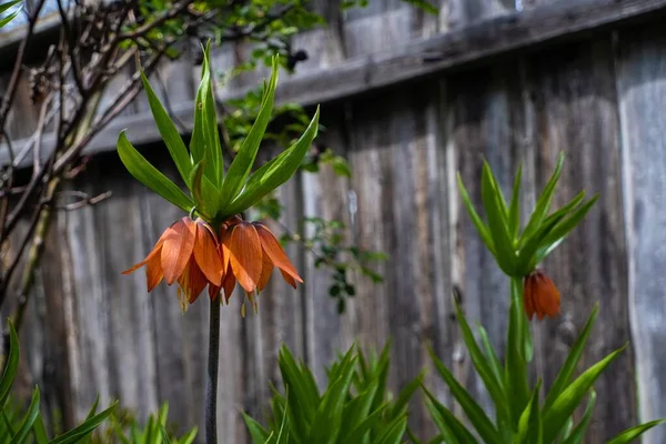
1. How broad is the orange bell-shaped flower near x=184, y=259 in cm?
6.0
2. wondering how long the pointed green leaf near x=250, y=143 is
(Unit: cm)
13.6
3. I need the length of the drooping flower cluster near x=217, y=259. (Unit: cm)
14.2
